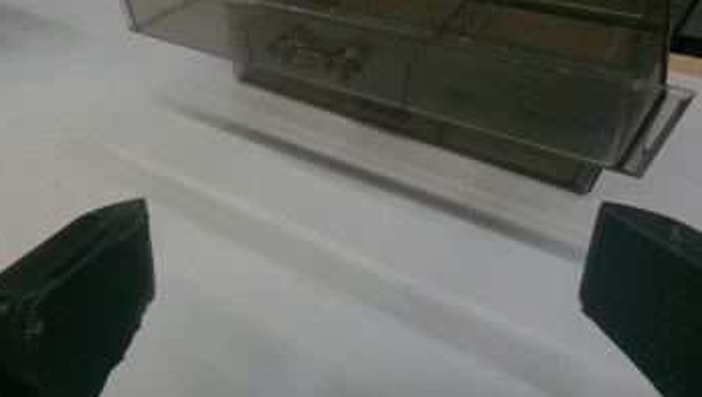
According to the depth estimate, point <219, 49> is 0.200 m from the camera.
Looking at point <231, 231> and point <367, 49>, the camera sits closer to point <367, 49>.
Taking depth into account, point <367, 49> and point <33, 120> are 0.230 m apart.
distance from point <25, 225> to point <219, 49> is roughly 0.127 m
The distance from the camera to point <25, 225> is 0.202 m.
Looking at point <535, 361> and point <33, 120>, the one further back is point <33, 120>.
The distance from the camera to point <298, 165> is 0.245 m.
